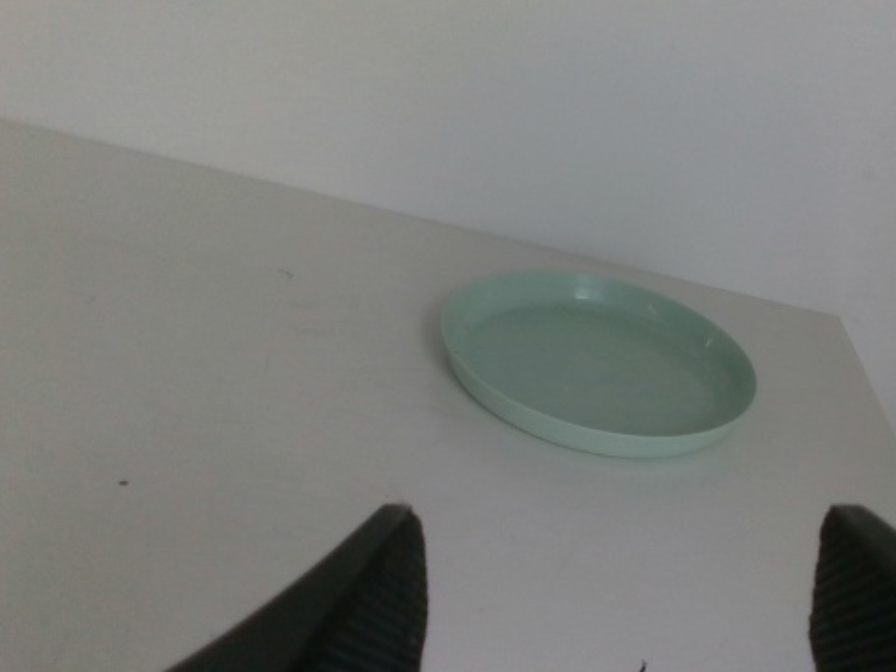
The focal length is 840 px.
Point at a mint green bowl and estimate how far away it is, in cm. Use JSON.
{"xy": [598, 364], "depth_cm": 50.8}
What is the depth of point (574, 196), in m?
0.637
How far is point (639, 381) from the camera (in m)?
0.499
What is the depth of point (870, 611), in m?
0.099
